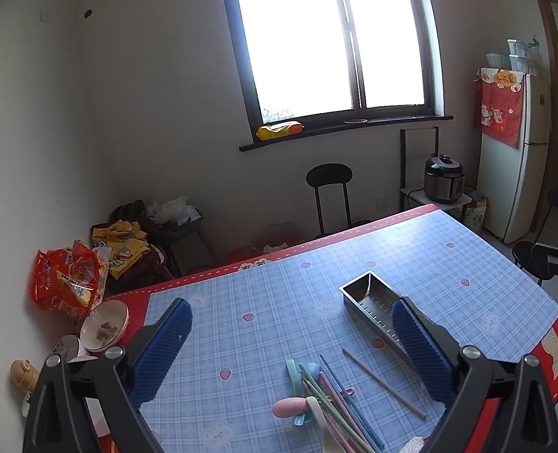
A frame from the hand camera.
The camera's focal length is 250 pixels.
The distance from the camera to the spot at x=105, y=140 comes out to 109.0 centimeters.
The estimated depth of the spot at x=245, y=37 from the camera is 107.1 centimeters.
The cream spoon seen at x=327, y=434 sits 29.5 centimeters from the camera.
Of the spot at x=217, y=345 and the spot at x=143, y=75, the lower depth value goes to the spot at x=217, y=345.
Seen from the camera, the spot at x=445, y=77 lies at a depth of 131.1 centimeters.
